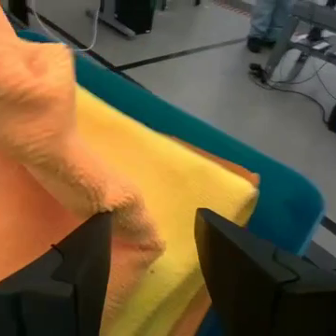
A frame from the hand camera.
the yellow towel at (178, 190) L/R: Right
